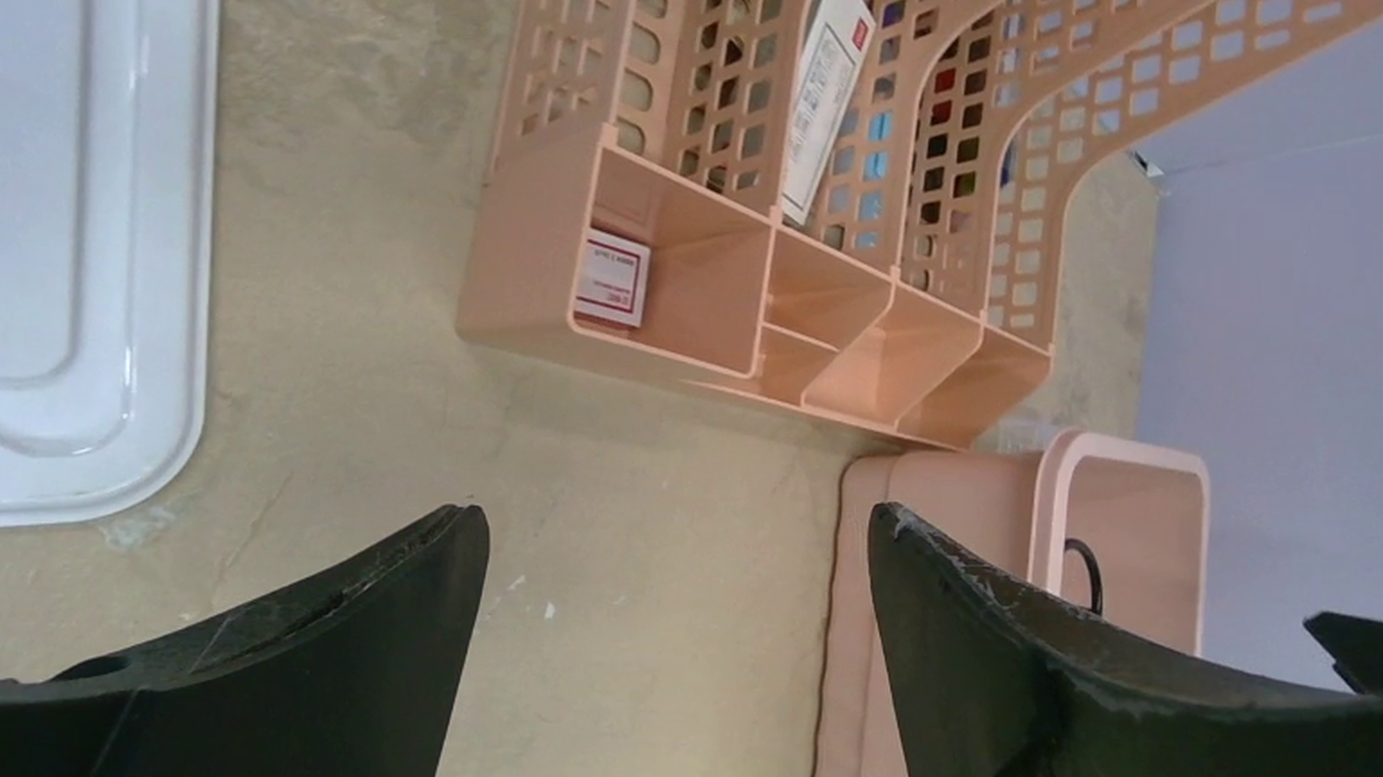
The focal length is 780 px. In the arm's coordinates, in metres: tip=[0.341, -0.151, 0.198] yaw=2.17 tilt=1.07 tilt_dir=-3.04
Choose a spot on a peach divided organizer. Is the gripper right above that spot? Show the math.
Peach divided organizer: pixel (535, 294)
Spot straight below the gripper: (363, 473)
Offset right in the image ≈ 0.033 m
Offset up in the image ≈ 0.062 m
Image right, in the arm's axes = (cos(yaw), sin(yaw)) = (cos(2.17), sin(2.17)) = (-0.564, 0.826)
Image up, in the arm's axes = (-sin(yaw), cos(yaw)) = (-0.826, -0.564)
Move = offset right × image right + offset up × image up = 0.033 × (-0.564, 0.826) + 0.062 × (-0.826, -0.564) = (-0.070, -0.008) m
New position = tip + move = (0.341, -0.151) + (-0.070, -0.008) = (0.271, -0.159) m
Length of the move = √((-0.070)² + (-0.008)²) = 0.070 m
Lined up (within 0.02 m)? 0.070 ≥ 0.02, so no
